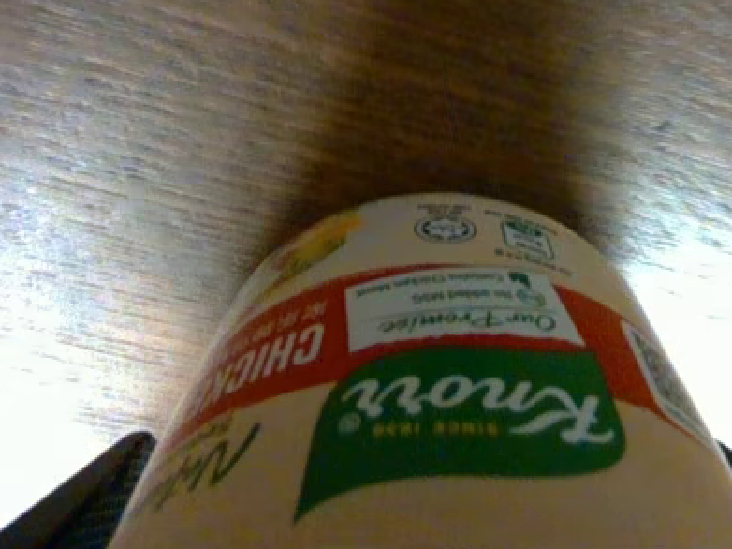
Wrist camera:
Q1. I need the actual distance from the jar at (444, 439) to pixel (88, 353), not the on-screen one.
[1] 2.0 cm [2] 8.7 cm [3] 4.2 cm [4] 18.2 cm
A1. 2

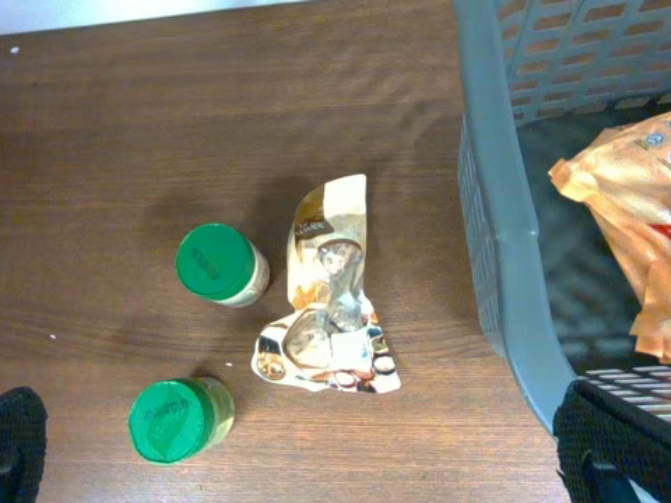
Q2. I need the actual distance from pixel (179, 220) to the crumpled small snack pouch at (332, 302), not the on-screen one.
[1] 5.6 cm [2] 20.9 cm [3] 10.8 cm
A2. 2

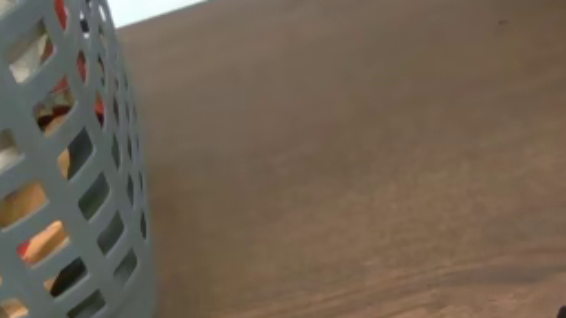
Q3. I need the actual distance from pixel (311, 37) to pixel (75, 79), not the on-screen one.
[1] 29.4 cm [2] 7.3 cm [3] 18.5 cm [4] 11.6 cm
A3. 1

